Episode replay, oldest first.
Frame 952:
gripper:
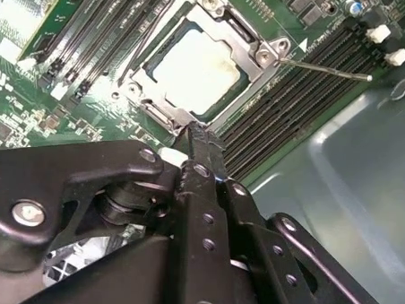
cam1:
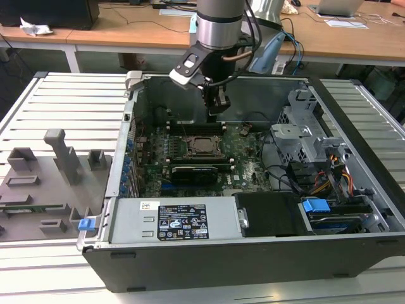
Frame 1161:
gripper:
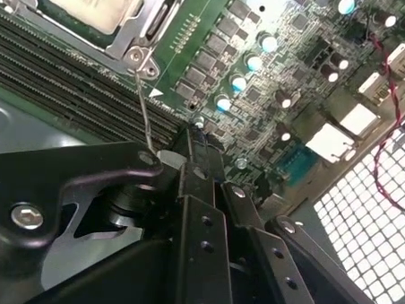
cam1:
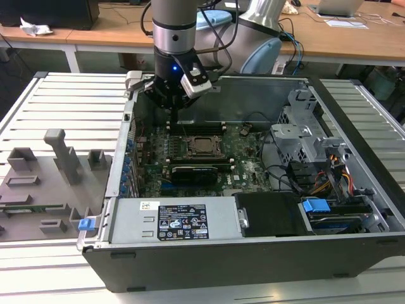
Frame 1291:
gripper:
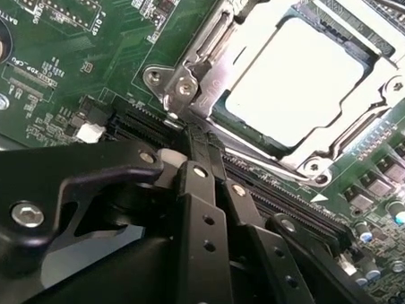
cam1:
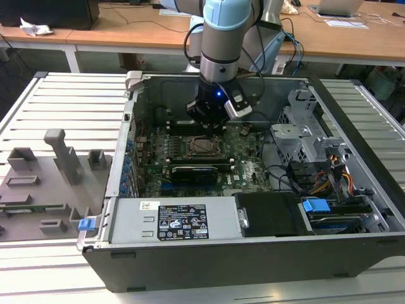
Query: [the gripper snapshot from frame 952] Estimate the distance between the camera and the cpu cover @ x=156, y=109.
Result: I'd say 9.1 inches.
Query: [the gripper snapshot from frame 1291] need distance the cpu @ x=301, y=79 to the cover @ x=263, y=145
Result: About 1.4 inches apart.
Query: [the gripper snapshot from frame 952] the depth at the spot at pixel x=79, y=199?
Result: About 3.5 inches from the camera.
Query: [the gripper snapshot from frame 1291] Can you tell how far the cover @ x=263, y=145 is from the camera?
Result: The depth is 6.5 inches.
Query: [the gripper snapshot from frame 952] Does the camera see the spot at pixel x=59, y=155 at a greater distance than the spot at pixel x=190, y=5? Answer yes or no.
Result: no
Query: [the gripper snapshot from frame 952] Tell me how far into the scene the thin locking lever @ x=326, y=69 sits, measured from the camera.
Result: The depth is 9.0 inches.
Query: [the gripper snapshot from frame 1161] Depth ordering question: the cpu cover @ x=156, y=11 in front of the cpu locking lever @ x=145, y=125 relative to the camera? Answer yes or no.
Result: yes
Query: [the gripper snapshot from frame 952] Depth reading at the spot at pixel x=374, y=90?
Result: 9.4 inches or so.
